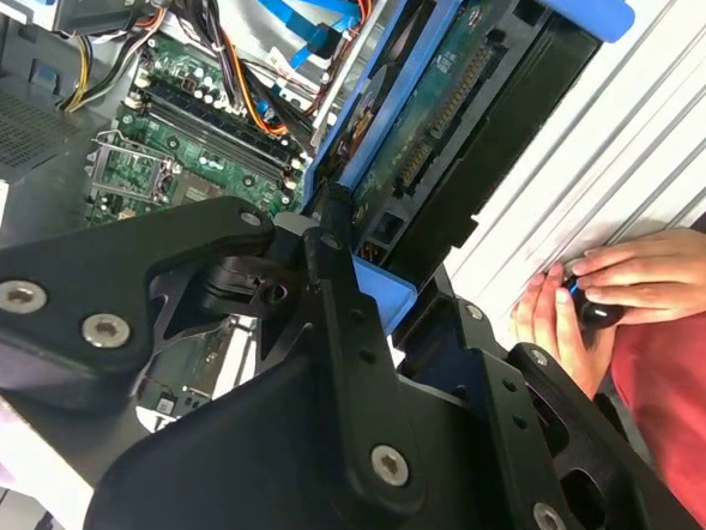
how far away is the surface at (301, 172) from the surface at (498, 251)
Answer in centimeters.
=> 22.8 cm
how far away is the surface at (85, 337) from the surface at (210, 78)
Answer in centimeters.
=> 37.5 cm
how far away is the surface at (343, 325) from the surface at (31, 13)
Answer in centimeters.
=> 27.0 cm
